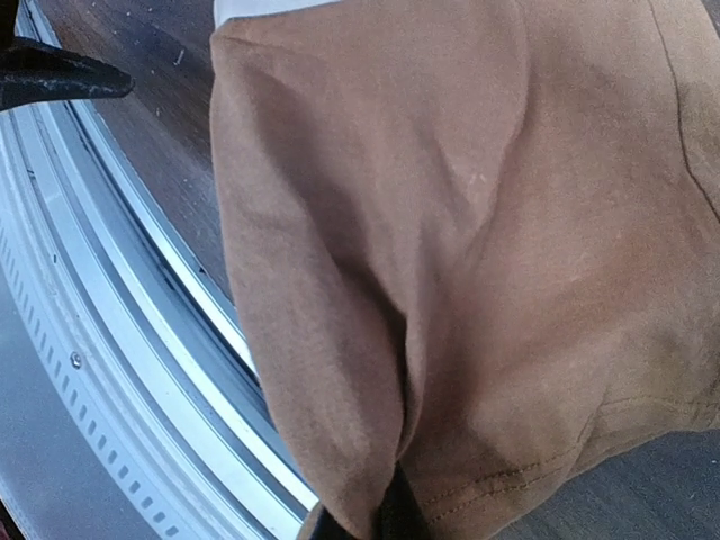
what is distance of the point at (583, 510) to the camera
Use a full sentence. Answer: The point at (583, 510) sits 10.4 cm from the camera.
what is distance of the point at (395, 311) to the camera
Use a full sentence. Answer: The point at (395, 311) sits 8.7 cm from the camera.
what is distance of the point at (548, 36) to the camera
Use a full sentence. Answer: The point at (548, 36) sits 8.2 cm from the camera.
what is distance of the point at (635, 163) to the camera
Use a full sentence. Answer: The point at (635, 163) sits 7.9 cm from the camera.
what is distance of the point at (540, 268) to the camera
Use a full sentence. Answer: The point at (540, 268) sits 8.6 cm from the camera.
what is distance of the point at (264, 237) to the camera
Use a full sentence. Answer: The point at (264, 237) sits 8.3 cm from the camera.
